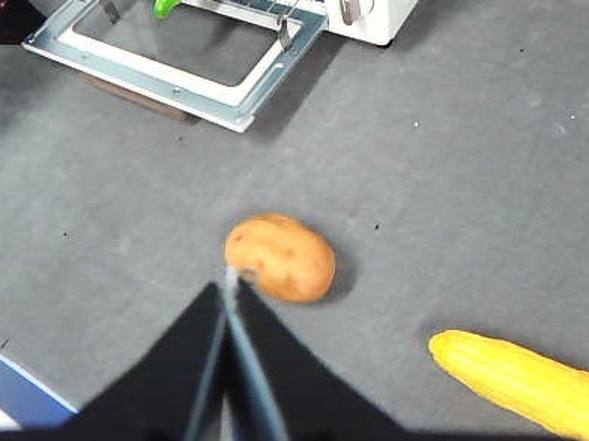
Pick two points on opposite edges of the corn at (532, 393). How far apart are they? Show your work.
True size: about 4.1 cm
Edges: (524, 416), (547, 357)
Size in the image = sqrt((547 - 524)^2 + (416 - 357)^2) = 63 px
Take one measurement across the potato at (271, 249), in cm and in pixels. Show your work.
True size: about 8.6 cm
Edges: (236, 226), (328, 288)
Size in the image = sqrt((328 - 236)^2 + (288 - 226)^2) = 111 px
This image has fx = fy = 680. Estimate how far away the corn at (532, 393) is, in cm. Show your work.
Distance = focal length * true size / size in the image = 680 * 4.1 / 63 = 44.3 cm
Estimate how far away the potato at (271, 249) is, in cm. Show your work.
Distance = focal length * true size / size in the image = 680 * 8.6 / 111 = 52.7 cm
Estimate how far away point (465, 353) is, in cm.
46.3
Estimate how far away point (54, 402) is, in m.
0.539
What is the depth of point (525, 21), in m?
0.668
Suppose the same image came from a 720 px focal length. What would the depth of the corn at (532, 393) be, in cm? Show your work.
Distance = focal length * true size / size in the image = 720 * 4.1 / 63 = 46.9 cm
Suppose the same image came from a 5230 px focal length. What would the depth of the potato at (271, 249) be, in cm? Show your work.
Distance = focal length * true size / size in the image = 5230 * 8.6 / 111 = 405.2 cm
